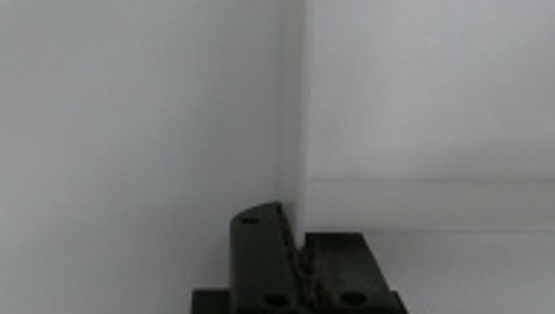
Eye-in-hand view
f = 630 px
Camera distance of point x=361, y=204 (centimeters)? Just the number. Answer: 9.1
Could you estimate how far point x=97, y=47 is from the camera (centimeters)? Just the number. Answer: 10.2
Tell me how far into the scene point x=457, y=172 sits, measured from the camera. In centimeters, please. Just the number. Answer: 10.9
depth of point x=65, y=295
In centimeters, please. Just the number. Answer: 11.0
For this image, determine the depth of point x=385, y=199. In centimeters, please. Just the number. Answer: 9.9
